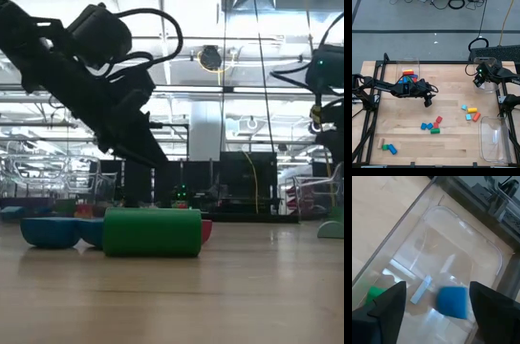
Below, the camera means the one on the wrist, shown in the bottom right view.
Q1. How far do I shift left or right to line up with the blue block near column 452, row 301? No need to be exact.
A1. 0.02 metres right

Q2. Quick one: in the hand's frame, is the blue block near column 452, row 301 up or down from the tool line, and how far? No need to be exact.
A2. 0.05 metres down

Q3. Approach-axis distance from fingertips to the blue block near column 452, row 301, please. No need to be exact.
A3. approximately 0.06 metres

